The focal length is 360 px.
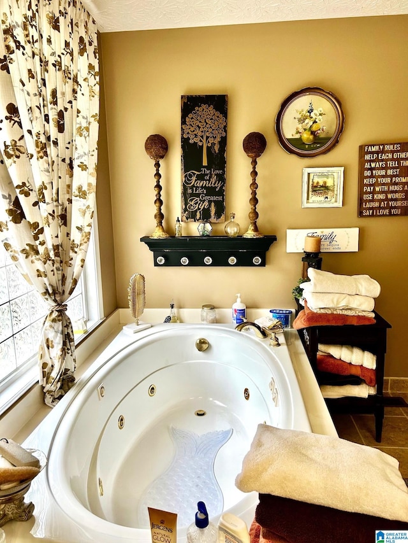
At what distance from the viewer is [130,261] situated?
270cm

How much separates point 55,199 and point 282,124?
61.6 inches

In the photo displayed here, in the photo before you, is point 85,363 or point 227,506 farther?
point 85,363

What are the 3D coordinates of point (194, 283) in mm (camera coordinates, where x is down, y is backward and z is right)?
(89, -2670, -73)

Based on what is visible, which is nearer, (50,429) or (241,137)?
(50,429)

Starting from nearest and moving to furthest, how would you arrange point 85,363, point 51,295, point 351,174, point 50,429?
point 50,429 → point 51,295 → point 85,363 → point 351,174

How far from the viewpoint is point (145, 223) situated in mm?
2633

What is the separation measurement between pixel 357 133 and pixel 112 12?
1.69 meters

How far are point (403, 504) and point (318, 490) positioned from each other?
0.60ft

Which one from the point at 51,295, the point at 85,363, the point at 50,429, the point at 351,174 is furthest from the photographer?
the point at 351,174

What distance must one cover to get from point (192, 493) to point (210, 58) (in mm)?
2517

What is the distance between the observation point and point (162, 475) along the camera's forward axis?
1.76 metres

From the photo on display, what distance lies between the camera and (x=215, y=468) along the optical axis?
1.78 m

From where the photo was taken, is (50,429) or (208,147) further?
(208,147)

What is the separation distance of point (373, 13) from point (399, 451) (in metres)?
2.59

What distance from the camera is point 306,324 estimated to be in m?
2.08

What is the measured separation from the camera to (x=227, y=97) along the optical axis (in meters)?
2.42

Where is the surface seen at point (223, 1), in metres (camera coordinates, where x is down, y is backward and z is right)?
(-1.54, -2.07, 0.11)

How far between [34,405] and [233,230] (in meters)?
1.56

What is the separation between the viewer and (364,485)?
85cm

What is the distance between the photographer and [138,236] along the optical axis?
2.66m

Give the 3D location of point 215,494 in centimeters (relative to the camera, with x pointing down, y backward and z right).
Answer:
(99, -162, 5)

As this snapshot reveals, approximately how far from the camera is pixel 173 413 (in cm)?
223
